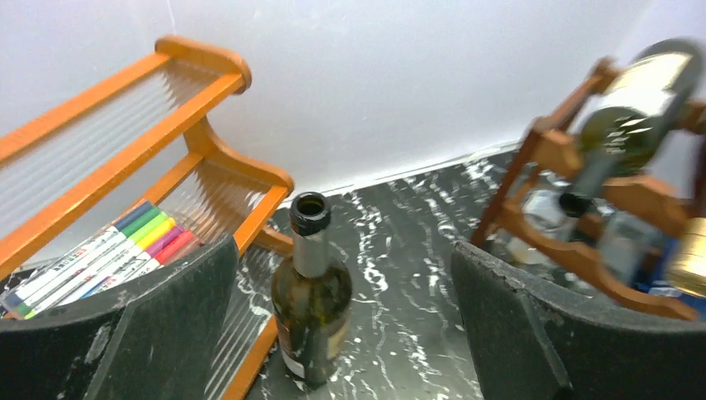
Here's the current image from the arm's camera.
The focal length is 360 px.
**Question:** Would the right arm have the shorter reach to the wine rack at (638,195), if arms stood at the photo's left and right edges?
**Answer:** yes

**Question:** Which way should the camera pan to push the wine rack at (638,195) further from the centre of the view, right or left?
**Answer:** left

